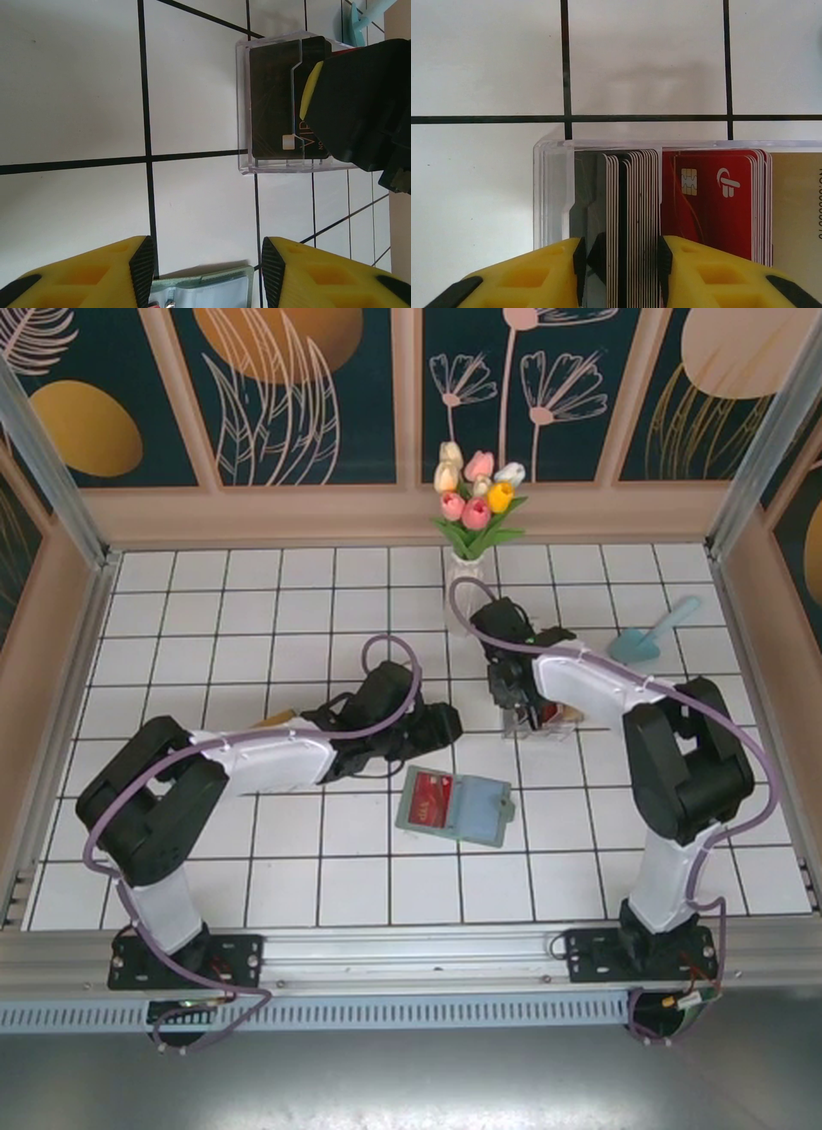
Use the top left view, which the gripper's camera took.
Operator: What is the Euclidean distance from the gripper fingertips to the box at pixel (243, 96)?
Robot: 0.143 m.
